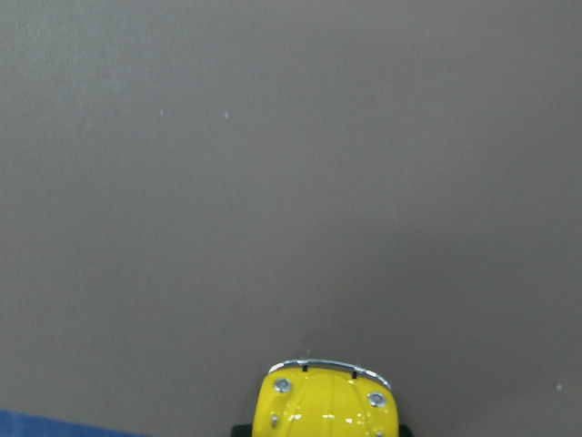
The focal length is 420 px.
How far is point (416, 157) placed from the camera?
18.0 cm

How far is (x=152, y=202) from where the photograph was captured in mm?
172

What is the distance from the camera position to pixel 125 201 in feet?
0.56

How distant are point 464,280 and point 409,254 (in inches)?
0.98

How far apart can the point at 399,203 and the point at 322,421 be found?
0.09 m

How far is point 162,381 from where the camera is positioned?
163 millimetres

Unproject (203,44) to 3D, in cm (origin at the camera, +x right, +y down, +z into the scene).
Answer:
(-3.8, -7.6, 18.2)

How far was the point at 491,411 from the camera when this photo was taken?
167 millimetres

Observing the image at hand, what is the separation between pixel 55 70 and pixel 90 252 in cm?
7.9

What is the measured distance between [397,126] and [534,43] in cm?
7.5

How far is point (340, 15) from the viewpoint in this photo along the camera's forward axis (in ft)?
0.61

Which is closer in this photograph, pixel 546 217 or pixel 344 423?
pixel 344 423

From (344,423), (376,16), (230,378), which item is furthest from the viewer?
(376,16)

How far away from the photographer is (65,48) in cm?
17.9

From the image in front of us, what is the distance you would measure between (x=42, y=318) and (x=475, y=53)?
0.21 m

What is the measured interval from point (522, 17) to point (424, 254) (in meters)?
0.12

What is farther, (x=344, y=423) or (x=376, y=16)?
(x=376, y=16)

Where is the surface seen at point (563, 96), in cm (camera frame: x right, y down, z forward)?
(12.1, -5.5, 18.6)

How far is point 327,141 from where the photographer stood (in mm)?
179

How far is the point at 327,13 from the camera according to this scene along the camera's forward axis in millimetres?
187

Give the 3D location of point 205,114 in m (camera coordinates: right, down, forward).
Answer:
(-0.036, -0.045, 0.178)

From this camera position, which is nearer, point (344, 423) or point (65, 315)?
point (344, 423)

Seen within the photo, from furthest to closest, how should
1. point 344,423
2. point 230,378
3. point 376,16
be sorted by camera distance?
1. point 376,16
2. point 230,378
3. point 344,423
